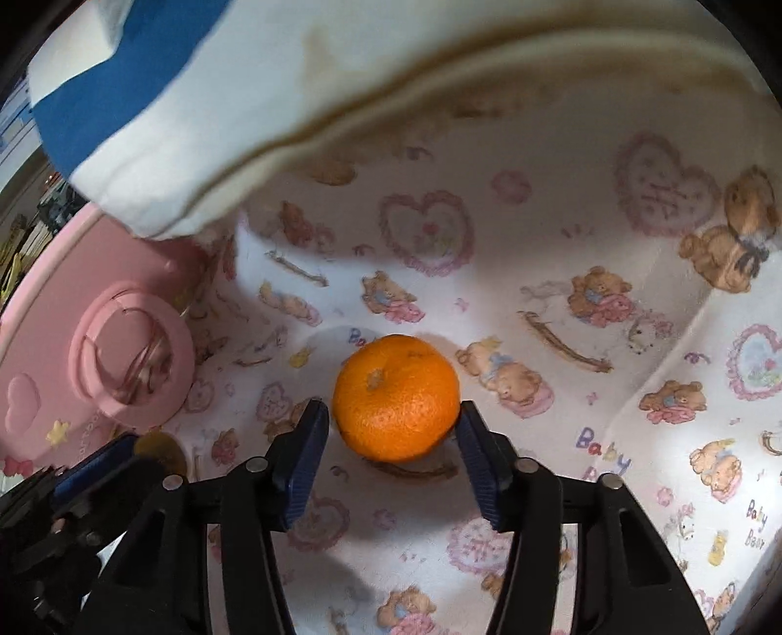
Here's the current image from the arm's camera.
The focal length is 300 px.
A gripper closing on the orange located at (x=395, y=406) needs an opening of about 5cm.
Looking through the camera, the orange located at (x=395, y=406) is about 10cm away.
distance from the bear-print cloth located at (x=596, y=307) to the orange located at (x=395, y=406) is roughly 7cm
